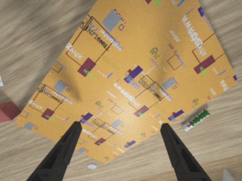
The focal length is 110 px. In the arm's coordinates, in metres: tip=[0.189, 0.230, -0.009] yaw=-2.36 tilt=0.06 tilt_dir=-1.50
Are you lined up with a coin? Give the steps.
Coin: at (92, 165)
Where the gripper would land: (120, 110)
Gap right in the image ≈ -0.060 m
Gap up in the image ≈ -0.169 m
Image right, in the arm's axes = (cos(yaw), sin(yaw)) = (cos(-2.36), sin(-2.36)) = (-0.710, -0.704)
Image up, in the arm's axes = (-sin(yaw), cos(yaw)) = (0.704, -0.710)
Move = gap right * image right + gap up * image up = -0.060 * (-0.710, -0.704) + (-0.169) * (0.704, -0.710) = (-0.076, 0.162) m
Goal = tip + move = (0.189, 0.230) + (-0.076, 0.162) = (0.113, 0.392) m
Distance to move = sqrt((-0.076)^2 + 0.162^2) = 0.179 m
Lined up (within 0.02 m)? 0.179 >= 0.02, so no
